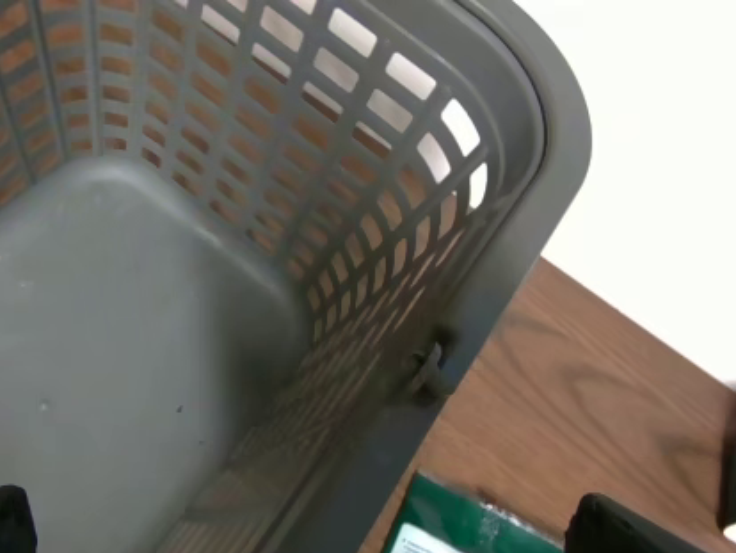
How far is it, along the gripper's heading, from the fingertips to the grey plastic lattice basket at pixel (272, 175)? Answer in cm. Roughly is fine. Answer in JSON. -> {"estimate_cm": 32}
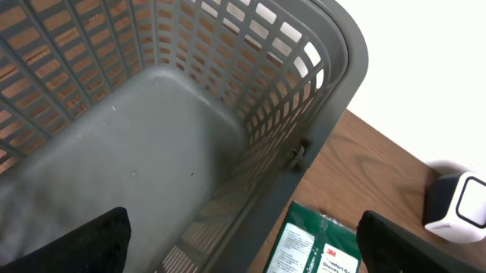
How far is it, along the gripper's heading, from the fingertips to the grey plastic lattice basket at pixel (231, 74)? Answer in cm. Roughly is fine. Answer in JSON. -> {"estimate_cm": 32}
